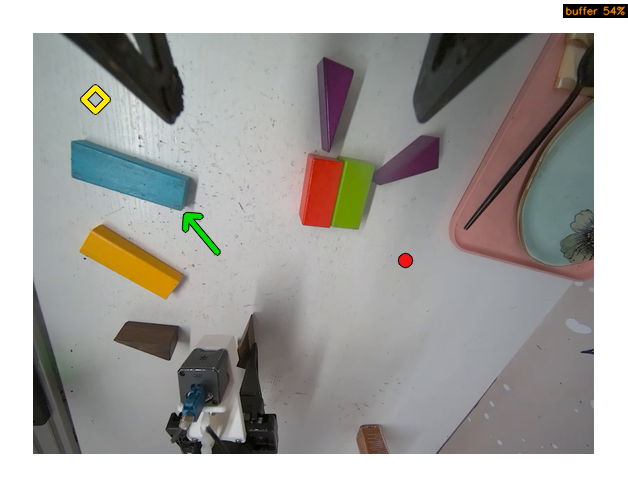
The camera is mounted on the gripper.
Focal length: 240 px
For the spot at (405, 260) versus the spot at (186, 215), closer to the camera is the spot at (186, 215).
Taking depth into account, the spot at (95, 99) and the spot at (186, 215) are 10.9 cm apart.
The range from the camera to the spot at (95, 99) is 18.5 cm.
